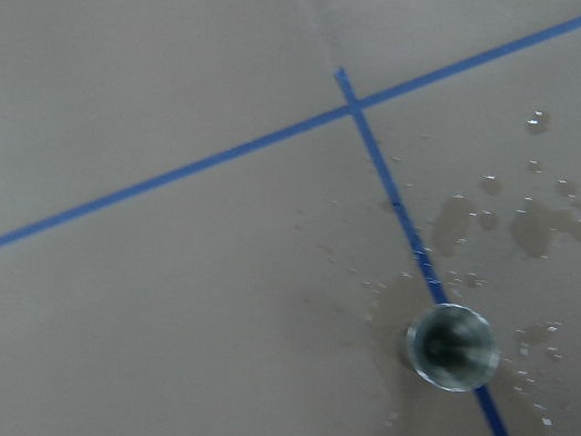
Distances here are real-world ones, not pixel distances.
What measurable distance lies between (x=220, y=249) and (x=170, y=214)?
0.06 m

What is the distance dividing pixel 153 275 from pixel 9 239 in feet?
0.46

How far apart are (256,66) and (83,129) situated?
0.553 feet

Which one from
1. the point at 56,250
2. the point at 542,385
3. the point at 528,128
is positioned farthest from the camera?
the point at 56,250

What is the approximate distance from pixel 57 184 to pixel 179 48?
16.7 cm

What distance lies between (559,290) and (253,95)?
0.30m

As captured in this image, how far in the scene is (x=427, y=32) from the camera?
0.45 metres

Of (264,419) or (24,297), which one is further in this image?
(24,297)

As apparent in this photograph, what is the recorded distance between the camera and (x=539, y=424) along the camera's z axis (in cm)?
38.0

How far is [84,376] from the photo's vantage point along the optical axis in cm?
43.1

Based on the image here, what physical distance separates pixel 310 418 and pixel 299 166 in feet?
0.67

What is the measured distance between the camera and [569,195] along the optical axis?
411mm

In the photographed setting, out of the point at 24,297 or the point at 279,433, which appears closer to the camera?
the point at 279,433

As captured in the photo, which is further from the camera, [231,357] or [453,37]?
[453,37]

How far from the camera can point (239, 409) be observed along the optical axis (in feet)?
1.35

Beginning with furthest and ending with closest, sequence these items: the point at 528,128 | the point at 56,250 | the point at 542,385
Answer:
the point at 56,250
the point at 528,128
the point at 542,385

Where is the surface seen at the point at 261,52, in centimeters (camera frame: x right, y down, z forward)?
(-2.6, -14.8, 46.5)

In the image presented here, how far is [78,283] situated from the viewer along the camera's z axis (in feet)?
1.47

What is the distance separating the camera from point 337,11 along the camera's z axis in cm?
46.5

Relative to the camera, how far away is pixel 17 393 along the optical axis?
43.5 centimetres

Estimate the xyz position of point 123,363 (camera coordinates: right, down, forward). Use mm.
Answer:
(-139, 121, 430)

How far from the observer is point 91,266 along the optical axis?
0.45 m

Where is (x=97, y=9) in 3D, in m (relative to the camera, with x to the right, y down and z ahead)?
(-0.187, -0.202, 0.498)
